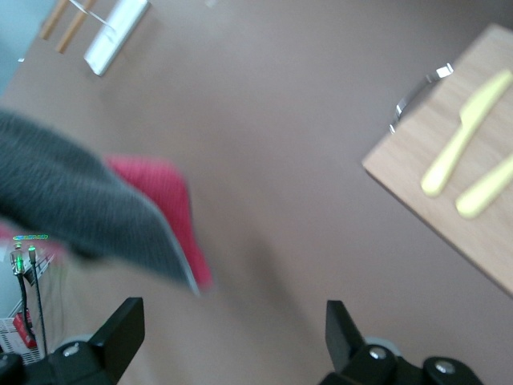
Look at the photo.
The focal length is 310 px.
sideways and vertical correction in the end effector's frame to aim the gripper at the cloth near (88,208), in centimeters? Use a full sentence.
The sideways and vertical offset from the gripper's axis to the cloth near (88,208) is 12.4 cm to the left and 3.8 cm up.
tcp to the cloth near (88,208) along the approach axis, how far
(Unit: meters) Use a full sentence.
The axial distance from the jaws to the cloth near (88,208) is 0.088 m.
